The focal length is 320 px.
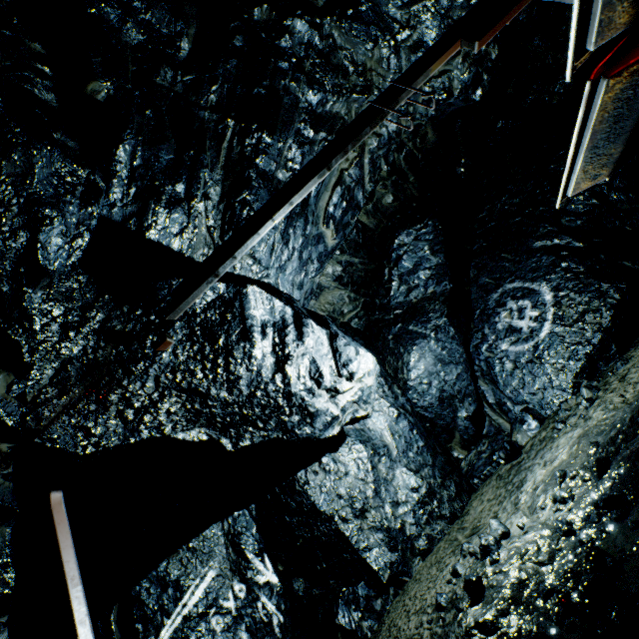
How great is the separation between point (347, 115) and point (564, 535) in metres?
6.79

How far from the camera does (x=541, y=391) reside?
7.42m

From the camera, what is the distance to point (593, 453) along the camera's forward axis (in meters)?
4.35

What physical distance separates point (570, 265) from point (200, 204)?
26.4 feet

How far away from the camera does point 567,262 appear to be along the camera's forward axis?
24.4 ft

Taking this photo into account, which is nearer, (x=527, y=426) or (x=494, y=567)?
(x=494, y=567)

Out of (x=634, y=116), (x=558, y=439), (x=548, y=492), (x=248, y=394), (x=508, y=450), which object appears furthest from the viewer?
(x=508, y=450)

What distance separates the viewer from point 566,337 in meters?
7.16

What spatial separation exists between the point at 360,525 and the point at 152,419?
17.1 ft

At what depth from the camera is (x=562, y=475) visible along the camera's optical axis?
462 cm

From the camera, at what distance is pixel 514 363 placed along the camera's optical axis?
8055 millimetres

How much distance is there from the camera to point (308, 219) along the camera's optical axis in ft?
19.3

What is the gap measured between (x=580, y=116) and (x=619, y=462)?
13.9 ft

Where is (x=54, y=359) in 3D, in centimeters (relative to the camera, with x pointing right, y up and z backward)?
(-195, -30, -236)

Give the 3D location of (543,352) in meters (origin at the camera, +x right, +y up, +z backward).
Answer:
(5.26, -0.79, -7.50)

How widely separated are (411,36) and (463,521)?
8781 millimetres

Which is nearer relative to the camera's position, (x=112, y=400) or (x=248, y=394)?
(x=112, y=400)

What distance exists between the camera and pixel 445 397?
8.71m

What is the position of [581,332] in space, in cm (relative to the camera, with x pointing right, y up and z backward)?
(572, -29, -697)

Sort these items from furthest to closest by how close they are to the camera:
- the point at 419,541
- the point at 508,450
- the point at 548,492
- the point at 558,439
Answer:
the point at 508,450, the point at 419,541, the point at 558,439, the point at 548,492

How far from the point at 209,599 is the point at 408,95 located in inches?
299

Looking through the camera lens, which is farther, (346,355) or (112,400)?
(346,355)

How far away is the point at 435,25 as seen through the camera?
4648 millimetres
